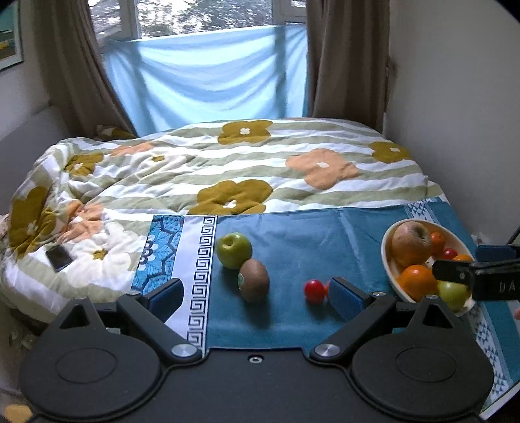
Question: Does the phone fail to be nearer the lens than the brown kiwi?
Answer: yes

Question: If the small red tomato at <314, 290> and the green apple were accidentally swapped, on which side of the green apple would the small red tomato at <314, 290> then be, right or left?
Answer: left

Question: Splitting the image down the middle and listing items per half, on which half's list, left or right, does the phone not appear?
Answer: right

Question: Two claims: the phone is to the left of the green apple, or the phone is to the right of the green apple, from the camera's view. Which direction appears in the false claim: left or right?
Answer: right

